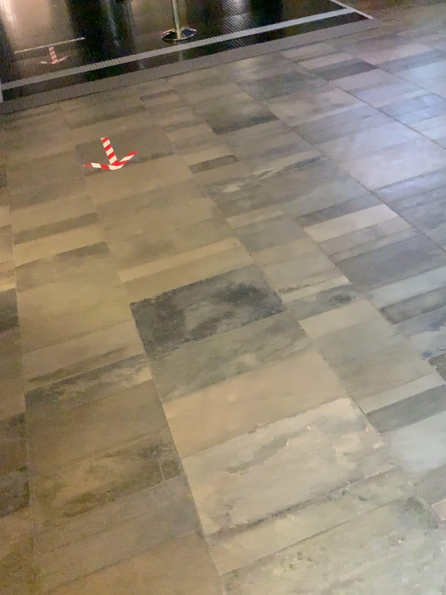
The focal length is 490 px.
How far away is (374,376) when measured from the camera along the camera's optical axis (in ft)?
5.58

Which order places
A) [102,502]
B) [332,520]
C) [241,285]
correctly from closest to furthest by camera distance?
[332,520], [102,502], [241,285]

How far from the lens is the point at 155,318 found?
80.6 inches

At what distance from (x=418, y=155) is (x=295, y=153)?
2.30 feet

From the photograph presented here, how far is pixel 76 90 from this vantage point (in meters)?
4.31

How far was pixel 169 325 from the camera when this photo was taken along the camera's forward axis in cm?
201

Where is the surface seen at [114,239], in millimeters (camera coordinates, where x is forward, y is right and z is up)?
(2514, -550, 263)

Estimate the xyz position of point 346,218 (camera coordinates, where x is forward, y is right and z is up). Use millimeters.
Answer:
(2434, 612, 358)

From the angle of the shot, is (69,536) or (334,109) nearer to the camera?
(69,536)

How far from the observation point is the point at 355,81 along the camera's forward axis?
3.77 meters

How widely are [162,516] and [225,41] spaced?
15.1ft

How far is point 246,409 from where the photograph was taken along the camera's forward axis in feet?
5.45

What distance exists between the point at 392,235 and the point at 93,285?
1399 mm

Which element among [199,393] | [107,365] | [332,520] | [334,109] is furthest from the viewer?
[334,109]

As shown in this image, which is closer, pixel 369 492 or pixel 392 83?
pixel 369 492

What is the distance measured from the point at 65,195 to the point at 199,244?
3.37 ft

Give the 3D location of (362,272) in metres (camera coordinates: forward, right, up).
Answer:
(2.12, 0.60, 0.08)

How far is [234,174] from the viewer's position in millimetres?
2879

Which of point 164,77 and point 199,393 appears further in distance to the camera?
point 164,77

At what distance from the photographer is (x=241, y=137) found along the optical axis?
325cm

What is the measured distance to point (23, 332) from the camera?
207 cm

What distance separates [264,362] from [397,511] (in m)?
0.65

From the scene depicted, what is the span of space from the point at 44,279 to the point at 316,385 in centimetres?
138
